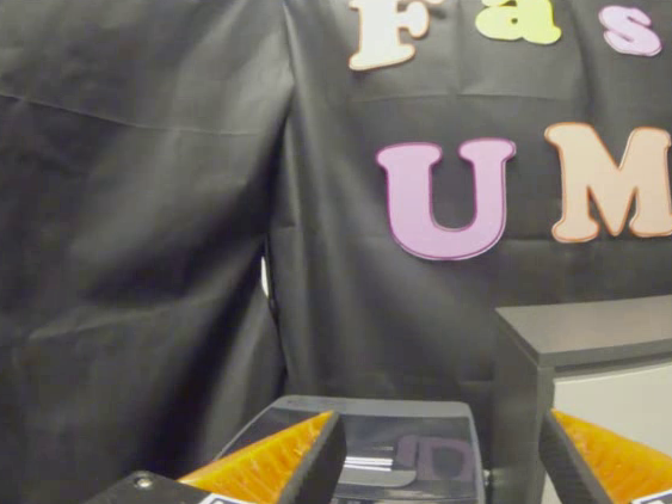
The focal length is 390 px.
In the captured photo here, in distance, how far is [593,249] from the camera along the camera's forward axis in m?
0.691

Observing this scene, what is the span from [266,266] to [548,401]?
26.92 inches

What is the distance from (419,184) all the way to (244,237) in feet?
1.292

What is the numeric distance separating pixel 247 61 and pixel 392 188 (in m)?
0.500

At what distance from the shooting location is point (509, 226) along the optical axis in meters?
0.756

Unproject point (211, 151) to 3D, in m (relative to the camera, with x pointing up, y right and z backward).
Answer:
(0.220, -0.255, -0.723)

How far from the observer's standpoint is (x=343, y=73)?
87.5 centimetres

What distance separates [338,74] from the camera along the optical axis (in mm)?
878

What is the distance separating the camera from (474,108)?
30.21 inches

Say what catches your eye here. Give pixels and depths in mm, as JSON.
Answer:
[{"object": "cabinet", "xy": [669, 397], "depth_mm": 234}]

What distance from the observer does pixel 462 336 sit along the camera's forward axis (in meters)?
0.803

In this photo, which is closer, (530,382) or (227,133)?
(530,382)

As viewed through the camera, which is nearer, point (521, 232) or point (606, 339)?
point (606, 339)

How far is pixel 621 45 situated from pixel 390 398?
118.5 centimetres

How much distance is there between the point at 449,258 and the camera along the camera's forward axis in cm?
81.3

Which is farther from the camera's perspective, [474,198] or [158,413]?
[474,198]

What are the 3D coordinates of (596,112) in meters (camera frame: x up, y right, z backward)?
(0.373, 0.557, -0.682)

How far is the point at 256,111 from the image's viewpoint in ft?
2.641
